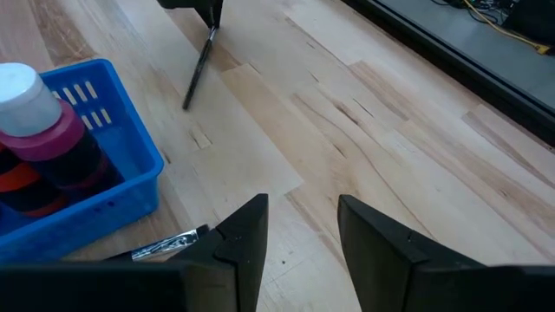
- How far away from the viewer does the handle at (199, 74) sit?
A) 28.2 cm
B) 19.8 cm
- A
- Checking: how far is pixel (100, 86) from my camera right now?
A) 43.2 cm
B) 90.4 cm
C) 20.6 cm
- C
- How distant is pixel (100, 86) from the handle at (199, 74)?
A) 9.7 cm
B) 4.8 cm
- A
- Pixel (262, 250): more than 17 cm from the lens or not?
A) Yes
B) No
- B
